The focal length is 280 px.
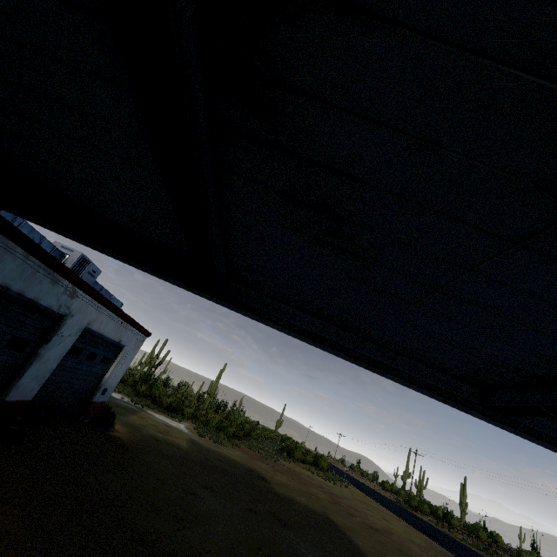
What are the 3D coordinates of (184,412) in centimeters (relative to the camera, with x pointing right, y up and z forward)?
(-1103, -1586, 3284)

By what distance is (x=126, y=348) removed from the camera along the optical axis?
12.3 meters

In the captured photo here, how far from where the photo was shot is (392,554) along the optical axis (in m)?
13.2

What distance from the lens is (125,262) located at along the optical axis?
367cm

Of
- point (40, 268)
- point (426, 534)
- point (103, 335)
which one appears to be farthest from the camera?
point (426, 534)

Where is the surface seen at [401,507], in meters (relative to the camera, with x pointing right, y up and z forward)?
(16.32, -30.39, 36.91)

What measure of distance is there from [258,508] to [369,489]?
42500 mm

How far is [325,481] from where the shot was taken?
29219 millimetres

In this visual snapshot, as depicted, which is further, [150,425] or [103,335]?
[150,425]

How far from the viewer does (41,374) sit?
26.2 feet

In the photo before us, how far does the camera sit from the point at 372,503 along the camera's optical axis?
2803 centimetres

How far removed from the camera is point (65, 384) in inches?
375

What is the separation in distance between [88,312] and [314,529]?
12499 mm

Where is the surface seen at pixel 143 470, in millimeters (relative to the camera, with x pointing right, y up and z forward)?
(-4704, -6670, 9680)

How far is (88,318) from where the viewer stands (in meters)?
8.95

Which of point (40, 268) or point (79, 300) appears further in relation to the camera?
point (79, 300)

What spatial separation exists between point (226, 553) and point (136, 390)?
101 ft

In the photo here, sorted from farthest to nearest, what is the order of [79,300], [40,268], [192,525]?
[79,300], [192,525], [40,268]

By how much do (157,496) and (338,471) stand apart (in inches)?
2280

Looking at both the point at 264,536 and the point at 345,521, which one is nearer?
the point at 264,536

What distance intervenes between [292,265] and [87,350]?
10.4 metres

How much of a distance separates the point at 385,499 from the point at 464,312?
50149 mm

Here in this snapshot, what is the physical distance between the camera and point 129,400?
2644 cm
